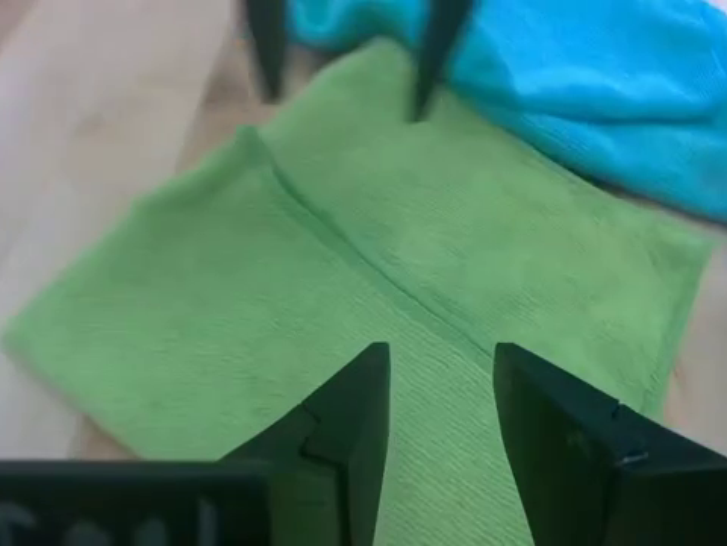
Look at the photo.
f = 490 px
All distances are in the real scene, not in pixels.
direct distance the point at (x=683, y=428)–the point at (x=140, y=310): 207mm.
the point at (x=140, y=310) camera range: 177mm.
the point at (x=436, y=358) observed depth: 181mm.
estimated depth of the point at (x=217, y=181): 206mm.
